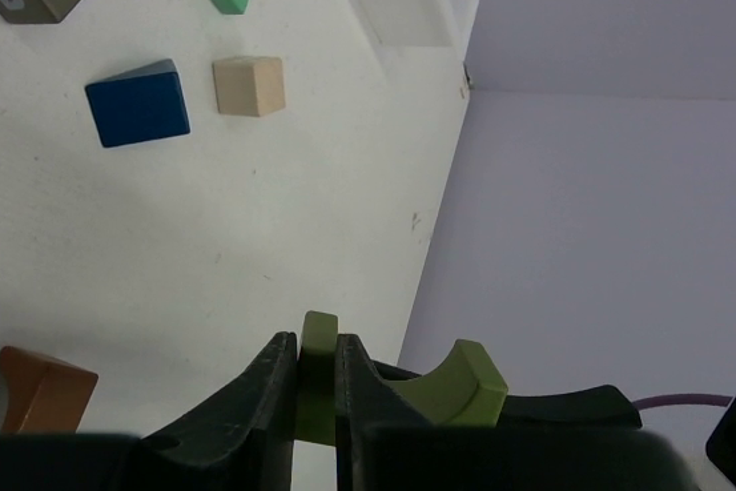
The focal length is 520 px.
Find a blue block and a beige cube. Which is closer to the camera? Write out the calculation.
Blue block: pixel (137, 107), depth ≈ 23.9 cm
Beige cube: pixel (249, 81), depth ≈ 29.2 cm
Depths: 23.9 < 29.2
Closer to the camera: blue block
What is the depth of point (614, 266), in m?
0.71
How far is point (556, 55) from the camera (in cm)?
72.2
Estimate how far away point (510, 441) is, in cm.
3.5
